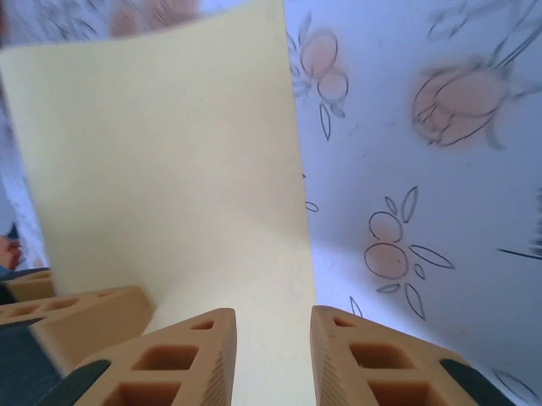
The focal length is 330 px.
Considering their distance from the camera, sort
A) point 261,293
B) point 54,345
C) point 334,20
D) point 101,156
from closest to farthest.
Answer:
point 334,20 < point 54,345 < point 261,293 < point 101,156

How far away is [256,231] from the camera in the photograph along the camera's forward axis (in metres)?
0.13

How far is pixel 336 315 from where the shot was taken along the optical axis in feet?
0.28

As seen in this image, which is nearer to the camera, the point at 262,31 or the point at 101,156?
the point at 262,31

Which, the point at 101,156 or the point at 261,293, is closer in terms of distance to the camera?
the point at 261,293

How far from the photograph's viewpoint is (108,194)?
0.16 m

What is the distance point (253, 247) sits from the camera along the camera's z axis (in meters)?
0.13

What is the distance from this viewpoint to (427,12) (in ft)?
0.24

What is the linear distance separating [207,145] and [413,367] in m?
0.10

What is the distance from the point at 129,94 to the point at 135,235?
65 mm

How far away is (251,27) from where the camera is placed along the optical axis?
10.7 centimetres

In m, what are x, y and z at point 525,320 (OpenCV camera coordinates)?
(0.057, 0.027, 0.075)

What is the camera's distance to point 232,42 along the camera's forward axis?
114mm

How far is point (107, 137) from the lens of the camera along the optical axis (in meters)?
0.15

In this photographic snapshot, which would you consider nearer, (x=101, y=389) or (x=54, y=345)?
(x=101, y=389)

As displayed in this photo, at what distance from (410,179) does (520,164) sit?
0.076 feet

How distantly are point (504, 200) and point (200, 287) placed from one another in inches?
4.69

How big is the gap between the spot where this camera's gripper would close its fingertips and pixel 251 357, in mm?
66

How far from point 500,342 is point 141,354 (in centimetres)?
8.2

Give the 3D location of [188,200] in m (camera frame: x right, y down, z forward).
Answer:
(-0.036, -0.001, 0.143)

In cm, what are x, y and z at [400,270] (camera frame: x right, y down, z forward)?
(3.6, 1.9, 9.2)

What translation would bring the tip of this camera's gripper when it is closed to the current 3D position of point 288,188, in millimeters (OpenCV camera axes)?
(5, -39, 20)

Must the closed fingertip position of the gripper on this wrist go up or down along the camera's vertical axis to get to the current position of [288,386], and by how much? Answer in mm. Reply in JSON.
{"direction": "down", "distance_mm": 43}

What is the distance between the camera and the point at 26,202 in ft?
1.35

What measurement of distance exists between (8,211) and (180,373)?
25.37 inches

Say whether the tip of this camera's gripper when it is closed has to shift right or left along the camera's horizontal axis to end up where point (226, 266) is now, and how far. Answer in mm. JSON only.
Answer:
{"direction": "left", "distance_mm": 20}

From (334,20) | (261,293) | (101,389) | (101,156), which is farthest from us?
(101,156)
